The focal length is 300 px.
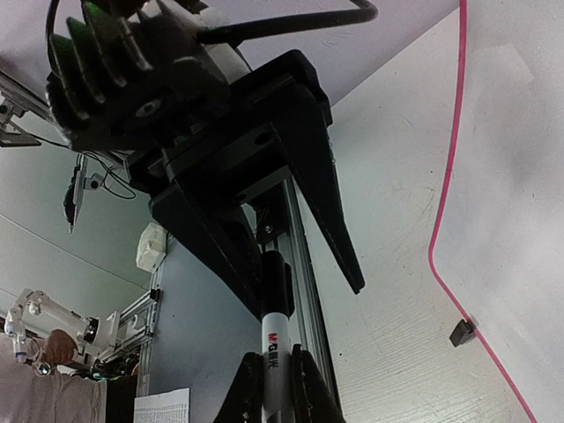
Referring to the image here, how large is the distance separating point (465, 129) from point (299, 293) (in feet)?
1.101

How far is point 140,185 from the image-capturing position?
0.451 feet

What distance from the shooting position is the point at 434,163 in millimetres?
386

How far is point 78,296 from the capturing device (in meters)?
1.735

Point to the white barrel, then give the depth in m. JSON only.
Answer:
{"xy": [275, 338], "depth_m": 0.098}

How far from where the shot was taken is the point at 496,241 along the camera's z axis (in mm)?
183

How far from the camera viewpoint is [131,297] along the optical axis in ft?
5.922

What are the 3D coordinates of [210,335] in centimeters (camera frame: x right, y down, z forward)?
(-12.9, 24.0, 55.5)

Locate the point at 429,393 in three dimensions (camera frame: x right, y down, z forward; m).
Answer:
(0.158, 0.186, 0.247)

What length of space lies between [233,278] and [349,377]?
0.285 metres

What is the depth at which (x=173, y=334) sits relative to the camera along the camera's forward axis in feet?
2.156

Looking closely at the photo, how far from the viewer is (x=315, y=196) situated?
0.117 meters

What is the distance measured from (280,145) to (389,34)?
622 millimetres

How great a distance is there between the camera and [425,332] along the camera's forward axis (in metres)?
0.288

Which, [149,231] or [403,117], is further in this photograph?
[149,231]

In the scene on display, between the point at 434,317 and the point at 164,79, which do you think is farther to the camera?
the point at 434,317

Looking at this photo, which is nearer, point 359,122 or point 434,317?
point 434,317

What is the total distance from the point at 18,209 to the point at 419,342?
1780 mm
